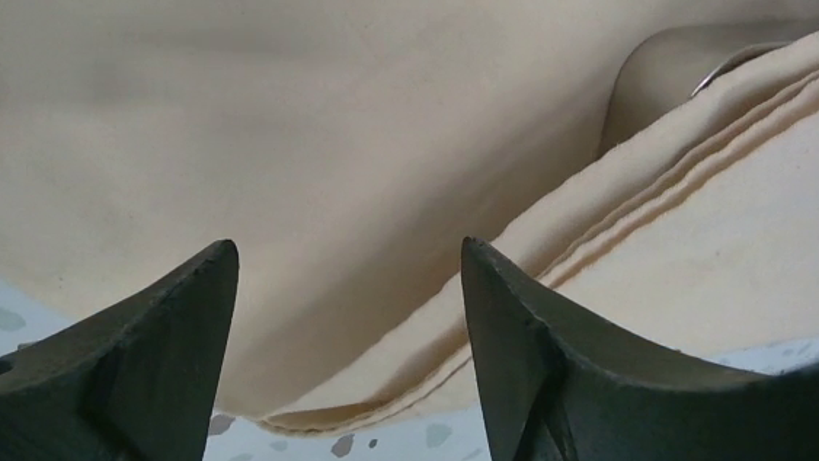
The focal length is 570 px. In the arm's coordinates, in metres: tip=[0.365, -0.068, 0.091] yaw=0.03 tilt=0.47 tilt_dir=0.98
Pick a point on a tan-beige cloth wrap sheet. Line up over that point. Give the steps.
Tan-beige cloth wrap sheet: at (322, 32)
Where the gripper would land: (300, 128)
Gap right in the image ≈ 0.009 m
Gap up in the image ≈ 0.037 m
Image right, in the arm's axes = (cos(yaw), sin(yaw)) = (cos(0.03), sin(0.03)) = (1.000, 0.030)
Image up, in the arm's axes = (-sin(yaw), cos(yaw)) = (-0.030, 1.000)
Move = gap right * image right + gap up * image up = 0.009 * (1.000, 0.030) + 0.037 * (-0.030, 1.000) = (0.008, 0.037) m
New position = tip + move = (0.365, -0.068) + (0.008, 0.037) = (0.373, -0.031) m
Length of the move = sqrt(0.008^2 + 0.037^2) = 0.038 m
Lined up before the move (within 0.02 m)? 0.038 >= 0.02, so no
